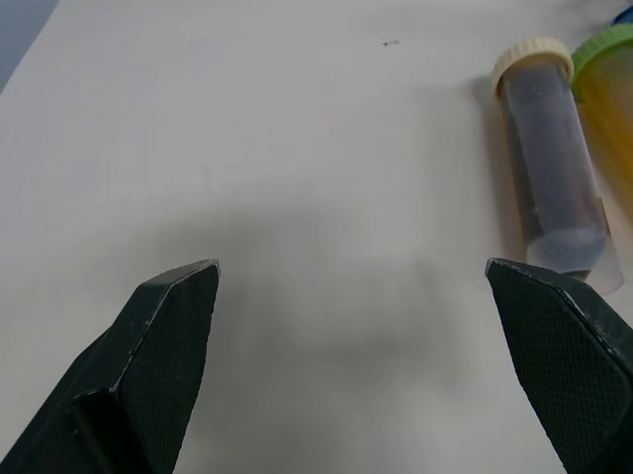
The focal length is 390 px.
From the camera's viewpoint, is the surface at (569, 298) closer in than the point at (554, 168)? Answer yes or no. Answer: Yes.
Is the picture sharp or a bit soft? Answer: A bit soft and blurry
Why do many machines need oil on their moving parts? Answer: Oil reduces friction and wear between the parts.
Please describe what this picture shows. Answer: Two dark gripper fingers reach over a pale, mostly empty surface, with capped see-through tubes near the right edge.
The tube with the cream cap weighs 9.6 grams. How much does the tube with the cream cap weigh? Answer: 9.6 grams
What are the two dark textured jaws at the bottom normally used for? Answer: Gripping and picking up objects
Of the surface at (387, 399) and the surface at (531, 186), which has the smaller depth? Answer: The surface at (387, 399).
